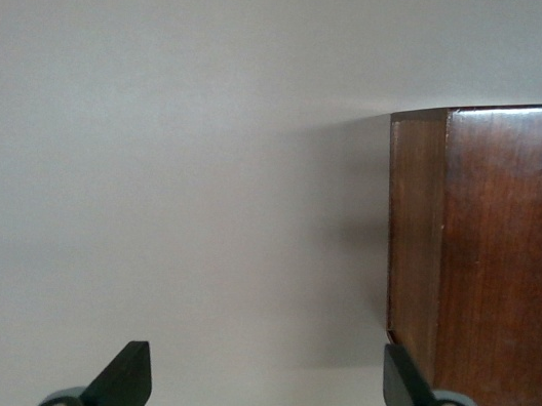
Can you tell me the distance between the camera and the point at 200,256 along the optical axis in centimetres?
62.2

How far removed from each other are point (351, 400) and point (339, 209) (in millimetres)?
332

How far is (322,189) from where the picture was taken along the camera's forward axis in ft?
1.94

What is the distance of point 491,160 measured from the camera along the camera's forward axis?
0.36m

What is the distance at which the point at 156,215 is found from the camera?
614 mm

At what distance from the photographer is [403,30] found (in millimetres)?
545

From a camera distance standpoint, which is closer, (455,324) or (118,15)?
(455,324)

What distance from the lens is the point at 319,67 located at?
560 millimetres

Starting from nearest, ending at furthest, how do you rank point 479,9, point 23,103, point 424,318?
point 424,318 → point 479,9 → point 23,103

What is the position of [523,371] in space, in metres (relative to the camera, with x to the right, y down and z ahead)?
(0.271, 0.181, 0.405)

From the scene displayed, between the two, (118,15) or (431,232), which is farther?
(118,15)

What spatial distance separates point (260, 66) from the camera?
0.56 meters

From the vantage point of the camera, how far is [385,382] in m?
0.15

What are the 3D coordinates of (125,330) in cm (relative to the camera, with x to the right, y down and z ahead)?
(-23.6, 20.8, 65.2)

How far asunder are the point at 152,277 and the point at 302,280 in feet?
0.77

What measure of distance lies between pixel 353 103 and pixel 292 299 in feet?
1.03

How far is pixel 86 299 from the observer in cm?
64.5

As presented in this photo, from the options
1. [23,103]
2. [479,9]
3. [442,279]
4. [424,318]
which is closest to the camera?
[442,279]

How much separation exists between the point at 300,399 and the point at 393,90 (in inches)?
20.42

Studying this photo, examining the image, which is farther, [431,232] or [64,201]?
[64,201]

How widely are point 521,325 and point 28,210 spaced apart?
2.232 feet

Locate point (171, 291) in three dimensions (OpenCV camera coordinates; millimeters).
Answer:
(-156, 141, 635)

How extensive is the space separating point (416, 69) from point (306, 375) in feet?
1.67
